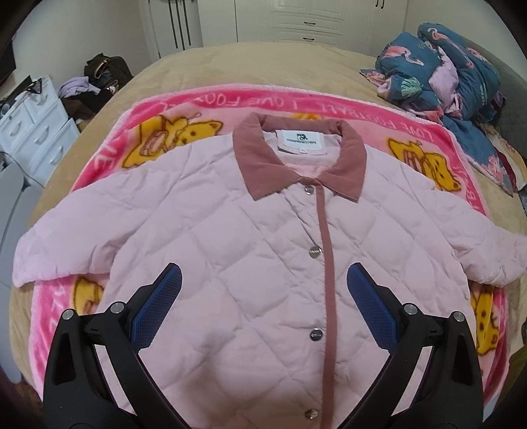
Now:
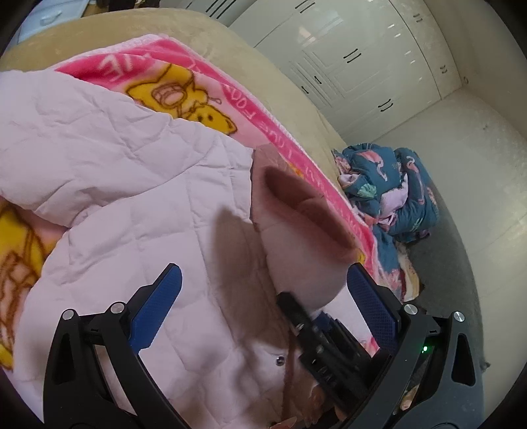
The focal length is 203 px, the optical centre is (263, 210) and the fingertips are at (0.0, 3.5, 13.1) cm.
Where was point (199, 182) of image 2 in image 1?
[184, 192]
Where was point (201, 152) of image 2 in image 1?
[179, 169]
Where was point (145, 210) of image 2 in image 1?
[143, 236]
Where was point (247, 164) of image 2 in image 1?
[226, 149]
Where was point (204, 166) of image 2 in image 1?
[185, 177]
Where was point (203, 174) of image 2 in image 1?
[185, 184]
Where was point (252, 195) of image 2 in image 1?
[241, 171]
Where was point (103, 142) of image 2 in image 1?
[110, 210]
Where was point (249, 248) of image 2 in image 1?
[252, 220]
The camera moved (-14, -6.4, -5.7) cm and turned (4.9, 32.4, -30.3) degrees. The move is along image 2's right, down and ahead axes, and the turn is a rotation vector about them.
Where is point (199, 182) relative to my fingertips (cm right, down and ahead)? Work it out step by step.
In image 1: (184, 192)
Lens distortion: small
With the camera's turn undone = (184, 192) rotated by (-4.9, -32.4, 30.3) degrees = (31, 109)
Parallax in x = 31 - 199 = -168 px
Pixels from centre = 31 - 263 = -232 px
Depth = (focal length * move right - pixels from centre * move ahead) / parallax = (203 * (-14) - (-232) * (-5.7)) / (-168) = (-2842 - 1322.4) / (-168) = -4164.4 / (-168) = 24.8 cm
Right of the camera: about -8.1 cm
Down from the camera: about -3.5 cm
From the fingertips = (right, down, depth) - fingertips = (-8.1, -3.5, 24.8) - (0.0, 3.5, 13.1) = (-8.1, -7.0, 11.7) cm
Between the fingers? no
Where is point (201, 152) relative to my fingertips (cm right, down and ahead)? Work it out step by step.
In image 1: (179, 169)
Lens distortion: small
With the camera's turn undone = (179, 169) rotated by (-4.9, -32.4, 30.3) degrees = (46, 78)
Parallax in x = 46 - 201 = -155 px
Pixels from centre = 46 - 263 = -217 px
Depth = (focal length * move right - pixels from centre * move ahead) / parallax = (203 * (-14) - (-217) * (-5.7)) / (-155) = (-2842 - 1236.9) / (-155) = -4078.9 / (-155) = 26.3 cm
Right of the camera: about -8.5 cm
Down from the camera: about -7.9 cm
From the fingertips = (right, down, depth) - fingertips = (-8.5, -7.9, 26.3) - (0.0, 3.5, 13.1) = (-8.5, -11.4, 13.2) cm
Between the fingers? no
